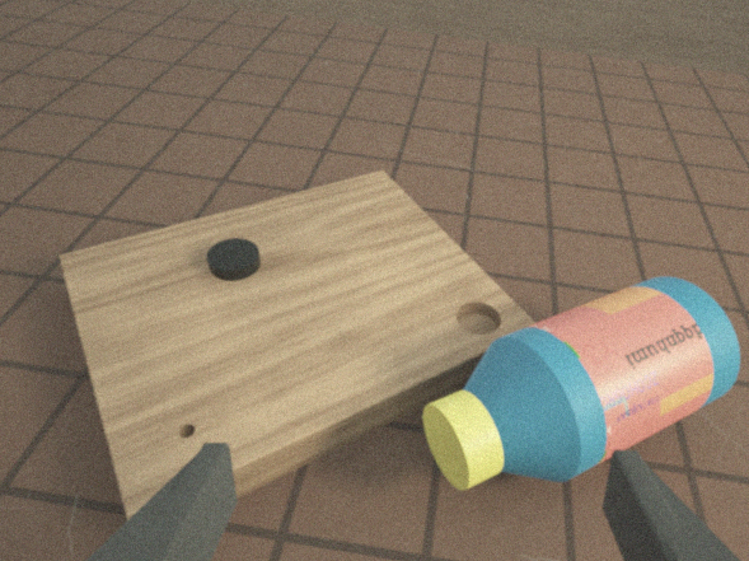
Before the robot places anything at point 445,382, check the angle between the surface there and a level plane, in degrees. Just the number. 90
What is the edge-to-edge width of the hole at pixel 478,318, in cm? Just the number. 2
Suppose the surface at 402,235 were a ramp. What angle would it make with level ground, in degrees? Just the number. 0
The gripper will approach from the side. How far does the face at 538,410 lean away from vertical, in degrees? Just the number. 48
